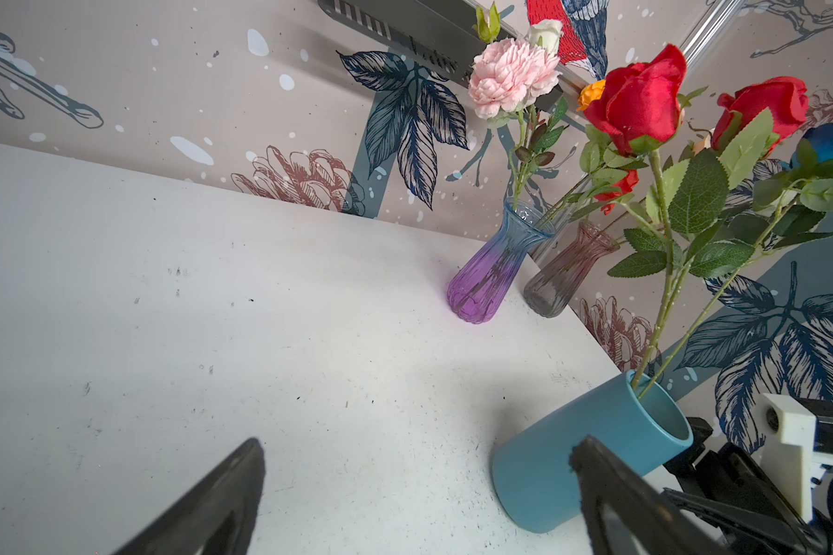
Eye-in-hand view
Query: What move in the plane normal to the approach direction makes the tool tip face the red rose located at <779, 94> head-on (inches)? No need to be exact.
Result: right: 11 / up: 4
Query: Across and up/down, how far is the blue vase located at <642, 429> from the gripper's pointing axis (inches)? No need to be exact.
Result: right: 8 / down: 6
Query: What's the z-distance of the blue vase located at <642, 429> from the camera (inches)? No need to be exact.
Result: 11
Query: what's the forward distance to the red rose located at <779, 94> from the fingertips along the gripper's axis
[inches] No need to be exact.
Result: 8
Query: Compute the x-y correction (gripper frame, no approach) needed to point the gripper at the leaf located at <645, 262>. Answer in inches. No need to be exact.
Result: right: 9 / down: 2
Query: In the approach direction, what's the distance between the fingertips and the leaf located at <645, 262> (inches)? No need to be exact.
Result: 9
